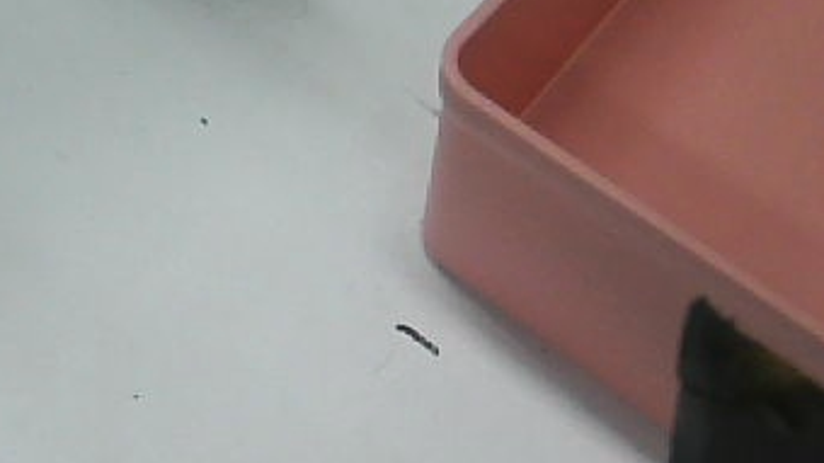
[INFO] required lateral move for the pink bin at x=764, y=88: right
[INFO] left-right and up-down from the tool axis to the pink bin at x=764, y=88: 16 cm to the right; 7 cm down
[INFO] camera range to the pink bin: 42 cm
